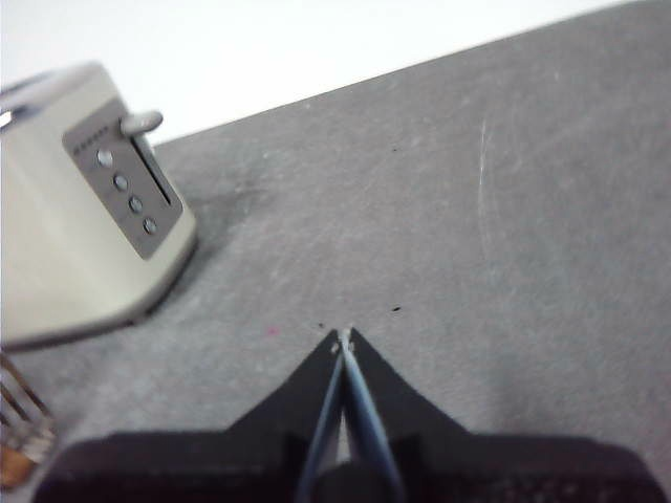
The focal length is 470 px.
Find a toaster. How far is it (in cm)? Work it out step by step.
Position in the image: (99, 227)
Edge pixels: (97, 64), (98, 330)
Size in the image = sqrt((98 - 97)^2 + (330 - 64)^2) = 266 px
True size ≈ 21.0 cm
Distance = focal length * true size / size in the image = 470 * 21.0 / 266 = 37.1 cm
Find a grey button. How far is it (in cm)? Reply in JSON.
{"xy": [136, 204], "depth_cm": 37.5}
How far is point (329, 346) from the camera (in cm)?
11.5
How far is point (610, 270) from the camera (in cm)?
27.4
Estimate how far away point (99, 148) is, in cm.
34.8
